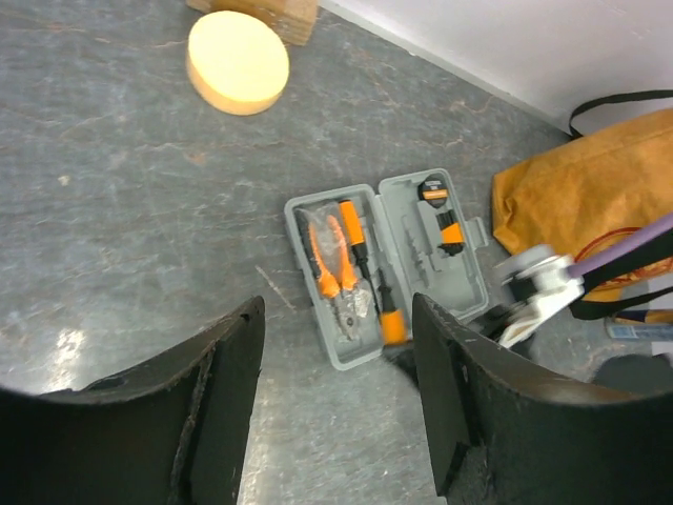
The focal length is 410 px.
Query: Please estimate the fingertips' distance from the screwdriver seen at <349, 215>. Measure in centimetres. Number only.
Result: 35.0
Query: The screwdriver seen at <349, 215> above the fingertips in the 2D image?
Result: yes
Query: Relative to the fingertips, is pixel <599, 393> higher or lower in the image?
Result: lower
